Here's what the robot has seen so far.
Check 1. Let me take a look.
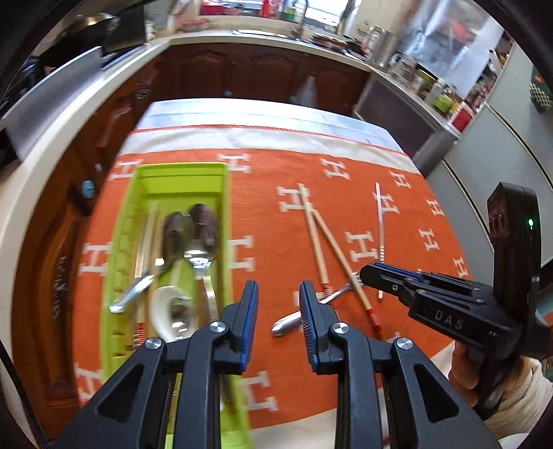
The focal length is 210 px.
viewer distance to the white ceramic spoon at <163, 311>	164 millimeters.
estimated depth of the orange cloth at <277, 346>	191 millimeters.
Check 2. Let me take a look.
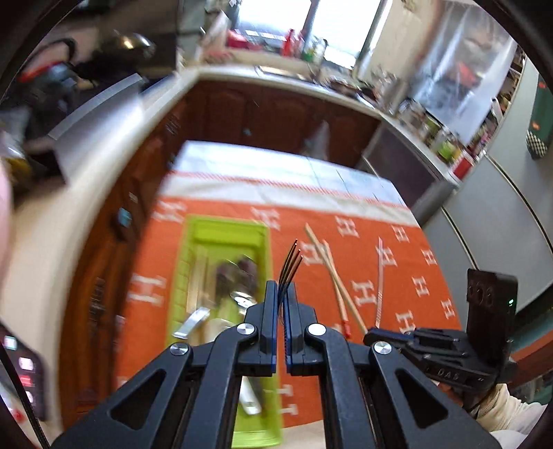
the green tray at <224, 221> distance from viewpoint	305 millimeters.
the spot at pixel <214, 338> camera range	221 millimeters.
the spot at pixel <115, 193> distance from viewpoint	328 millimeters.
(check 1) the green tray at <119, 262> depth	165 millimeters.
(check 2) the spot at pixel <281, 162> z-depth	533 millimeters.
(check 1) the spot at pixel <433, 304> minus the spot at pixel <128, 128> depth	-367 millimeters.
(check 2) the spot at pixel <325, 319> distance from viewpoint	295 millimeters.
